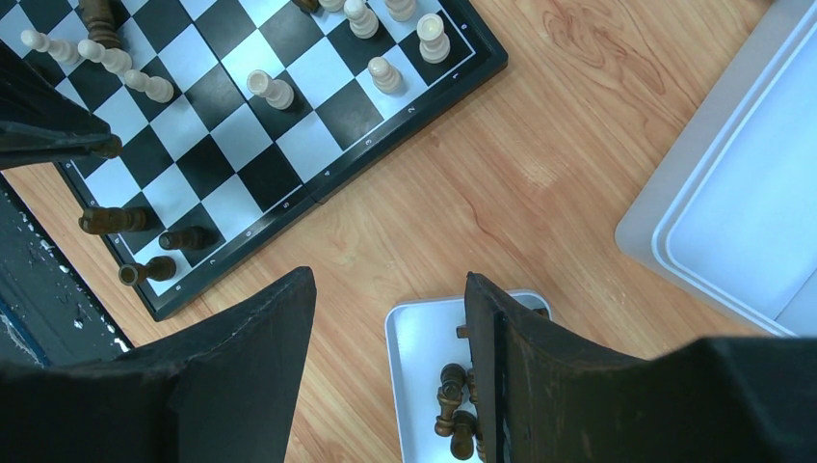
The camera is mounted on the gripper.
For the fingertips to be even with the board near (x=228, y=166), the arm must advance 117 millimeters.
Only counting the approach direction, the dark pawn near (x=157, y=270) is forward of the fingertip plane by 65 millimeters.
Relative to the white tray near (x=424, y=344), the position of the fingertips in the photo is higher.
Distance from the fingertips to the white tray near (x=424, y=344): 130 millimeters.
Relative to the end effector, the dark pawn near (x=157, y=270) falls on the left.
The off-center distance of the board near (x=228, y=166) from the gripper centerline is 107 millimeters to the left.
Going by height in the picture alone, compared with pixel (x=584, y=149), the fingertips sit lower.
